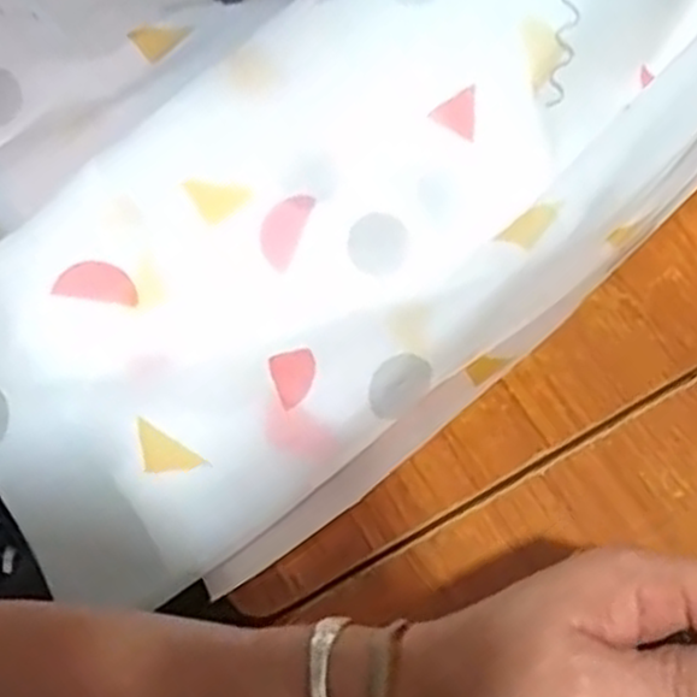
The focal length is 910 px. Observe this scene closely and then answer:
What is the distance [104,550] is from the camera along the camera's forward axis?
0.408m

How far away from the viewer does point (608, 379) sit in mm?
420

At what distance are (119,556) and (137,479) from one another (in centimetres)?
3.5

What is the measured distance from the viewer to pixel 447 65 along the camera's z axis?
0.444 meters

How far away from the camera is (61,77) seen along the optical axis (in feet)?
1.712

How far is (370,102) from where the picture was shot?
1.466 ft

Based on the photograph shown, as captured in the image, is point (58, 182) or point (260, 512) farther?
point (58, 182)

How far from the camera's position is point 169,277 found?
0.446 m

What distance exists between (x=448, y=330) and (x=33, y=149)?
0.246 m

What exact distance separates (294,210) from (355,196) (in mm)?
30

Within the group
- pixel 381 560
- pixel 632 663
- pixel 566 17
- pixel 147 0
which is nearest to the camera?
pixel 632 663

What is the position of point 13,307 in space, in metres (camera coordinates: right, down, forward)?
(-0.156, -0.017, 0.447)

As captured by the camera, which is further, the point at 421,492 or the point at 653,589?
the point at 421,492

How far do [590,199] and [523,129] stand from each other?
0.054 metres

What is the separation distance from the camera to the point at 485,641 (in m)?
0.264

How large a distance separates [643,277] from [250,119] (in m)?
0.201

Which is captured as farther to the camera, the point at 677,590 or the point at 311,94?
the point at 311,94

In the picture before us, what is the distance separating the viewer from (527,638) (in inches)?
10.19

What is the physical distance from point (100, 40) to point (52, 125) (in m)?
0.059

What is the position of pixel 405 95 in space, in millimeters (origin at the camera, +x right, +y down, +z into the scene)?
(28, -117, 446)

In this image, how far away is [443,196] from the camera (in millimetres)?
455

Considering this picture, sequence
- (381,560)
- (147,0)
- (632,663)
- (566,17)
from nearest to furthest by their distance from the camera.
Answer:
1. (632,663)
2. (381,560)
3. (566,17)
4. (147,0)

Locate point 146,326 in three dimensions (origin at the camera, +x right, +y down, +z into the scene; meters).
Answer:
(-0.093, -0.008, 0.438)
